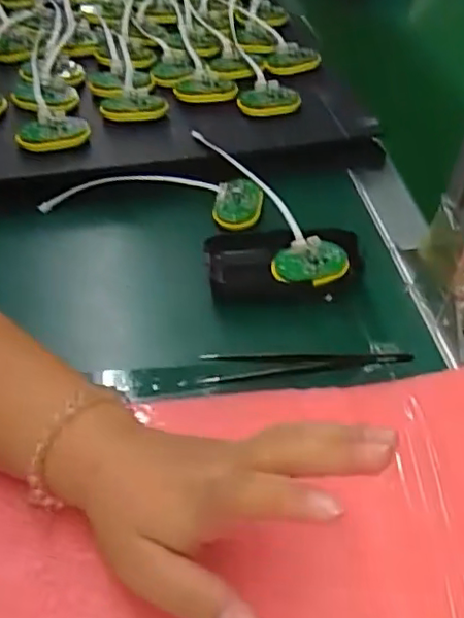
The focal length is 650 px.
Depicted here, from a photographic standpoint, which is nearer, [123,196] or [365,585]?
[365,585]

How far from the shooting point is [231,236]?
18.73 inches

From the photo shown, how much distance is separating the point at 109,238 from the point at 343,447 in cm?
32.6

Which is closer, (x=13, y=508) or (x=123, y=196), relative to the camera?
(x=13, y=508)

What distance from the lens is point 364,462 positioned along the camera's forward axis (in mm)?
235

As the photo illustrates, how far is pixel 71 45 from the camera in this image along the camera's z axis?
24.19 inches

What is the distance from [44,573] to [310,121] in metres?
0.413

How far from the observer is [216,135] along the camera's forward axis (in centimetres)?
52.9

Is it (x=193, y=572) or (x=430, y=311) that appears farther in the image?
(x=430, y=311)

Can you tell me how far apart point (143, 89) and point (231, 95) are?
0.253ft

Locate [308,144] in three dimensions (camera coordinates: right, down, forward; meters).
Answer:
(0.064, -0.137, 0.534)

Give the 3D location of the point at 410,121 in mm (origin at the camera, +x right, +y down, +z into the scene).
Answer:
(306, -323, 1097)

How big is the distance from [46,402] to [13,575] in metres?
0.083

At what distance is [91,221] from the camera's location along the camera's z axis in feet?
1.681

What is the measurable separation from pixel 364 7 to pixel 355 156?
507mm

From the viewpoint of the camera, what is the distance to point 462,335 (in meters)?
0.426

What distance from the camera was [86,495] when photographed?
0.305 metres

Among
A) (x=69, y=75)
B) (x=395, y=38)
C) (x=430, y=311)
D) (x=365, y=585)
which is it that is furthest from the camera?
(x=395, y=38)

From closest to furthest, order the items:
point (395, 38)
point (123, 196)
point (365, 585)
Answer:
point (365, 585)
point (123, 196)
point (395, 38)

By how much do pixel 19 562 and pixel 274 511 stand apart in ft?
0.524

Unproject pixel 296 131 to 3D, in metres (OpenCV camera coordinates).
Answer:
(0.055, -0.153, 0.552)

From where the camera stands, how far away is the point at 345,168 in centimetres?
56.9

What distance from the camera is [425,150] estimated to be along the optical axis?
1142 millimetres
